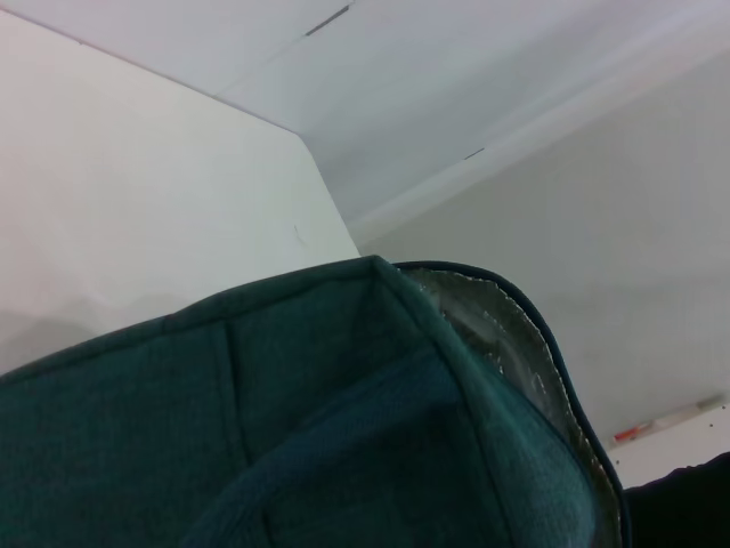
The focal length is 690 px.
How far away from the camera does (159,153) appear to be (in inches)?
19.81

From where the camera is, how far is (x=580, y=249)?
1502 millimetres

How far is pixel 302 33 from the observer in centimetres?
58.6

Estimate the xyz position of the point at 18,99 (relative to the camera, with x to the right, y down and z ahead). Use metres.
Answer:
(-0.189, -0.099, 0.391)

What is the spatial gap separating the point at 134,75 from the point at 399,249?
109.7 centimetres

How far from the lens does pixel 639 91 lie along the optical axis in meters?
1.378

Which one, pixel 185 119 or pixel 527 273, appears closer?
pixel 185 119

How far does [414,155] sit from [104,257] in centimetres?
76.0

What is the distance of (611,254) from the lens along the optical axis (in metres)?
1.492

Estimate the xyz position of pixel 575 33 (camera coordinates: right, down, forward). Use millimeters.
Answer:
(269, -302, 869)

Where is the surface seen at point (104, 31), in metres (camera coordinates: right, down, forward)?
(-0.171, -0.166, 0.474)

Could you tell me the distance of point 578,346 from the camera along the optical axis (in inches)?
60.54

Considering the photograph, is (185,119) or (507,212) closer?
(185,119)

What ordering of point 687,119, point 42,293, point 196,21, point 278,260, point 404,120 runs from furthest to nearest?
point 687,119, point 404,120, point 278,260, point 196,21, point 42,293

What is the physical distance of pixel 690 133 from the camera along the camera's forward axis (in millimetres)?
1424

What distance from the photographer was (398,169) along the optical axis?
113.0 cm

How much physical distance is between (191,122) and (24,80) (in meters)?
0.178

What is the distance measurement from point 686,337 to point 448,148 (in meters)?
0.736

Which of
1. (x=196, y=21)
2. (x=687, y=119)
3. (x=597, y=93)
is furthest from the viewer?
(x=687, y=119)

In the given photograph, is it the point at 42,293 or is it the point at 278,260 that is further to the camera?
the point at 278,260

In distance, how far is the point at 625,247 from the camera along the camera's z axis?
1.485 metres

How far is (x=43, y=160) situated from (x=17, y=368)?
13.5 centimetres

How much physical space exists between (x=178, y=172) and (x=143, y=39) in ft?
0.316
